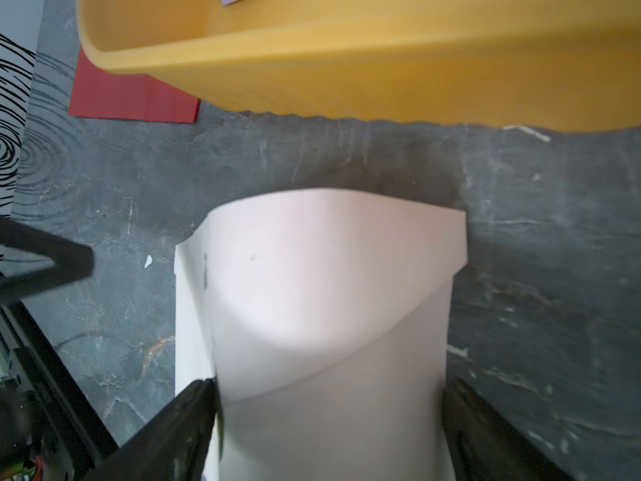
**Is the surface at <387, 164> or is the surface at <126, 339> the farther one from the camera?**
The surface at <126, 339>.

**the depth at the surface at <202, 218>?**
~174 millimeters.

**how far the surface at <202, 218> from the surface at <443, 145>**
~144 millimeters.

**which of the surface at <102, 408> and the surface at <443, 124> does the camera see from farther away**
The surface at <102, 408>.

